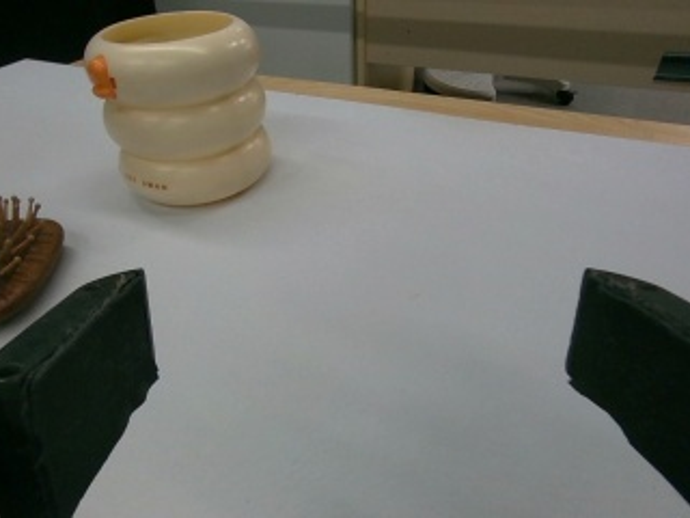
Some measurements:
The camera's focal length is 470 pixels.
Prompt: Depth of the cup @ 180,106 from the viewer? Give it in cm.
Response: 25.7

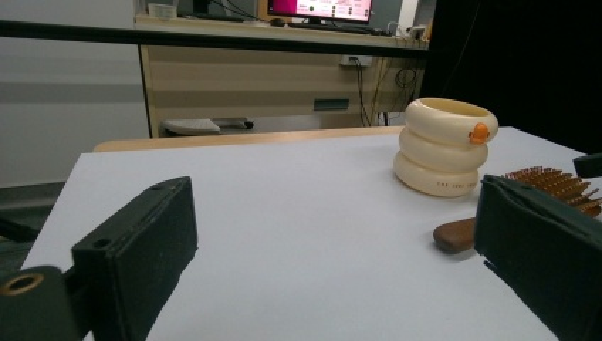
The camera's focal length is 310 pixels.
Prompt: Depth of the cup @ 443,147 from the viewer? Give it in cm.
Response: 33.9

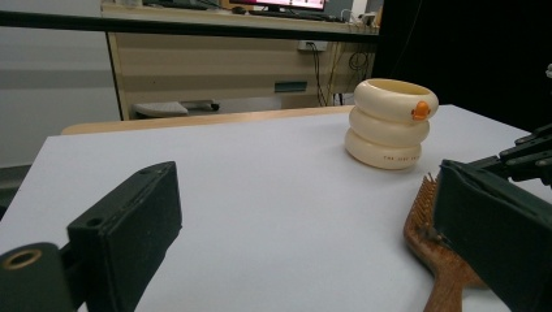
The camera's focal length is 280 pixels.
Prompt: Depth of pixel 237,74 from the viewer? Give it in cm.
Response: 149.9

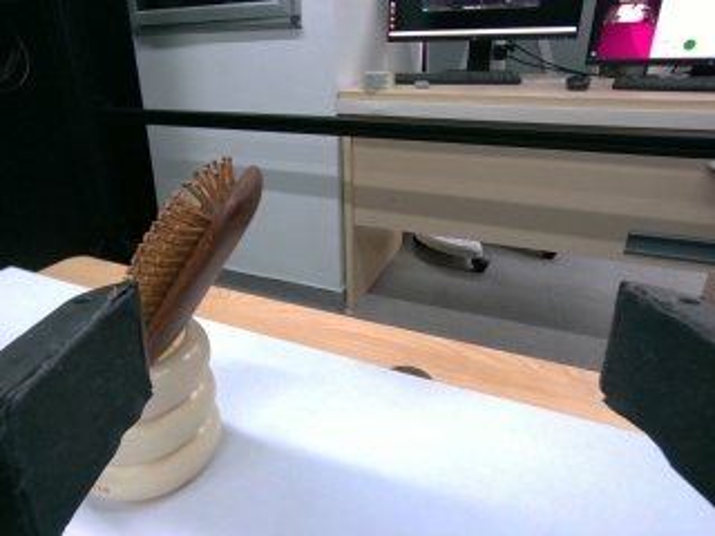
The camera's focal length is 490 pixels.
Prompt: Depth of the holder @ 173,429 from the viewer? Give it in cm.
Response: 29.4

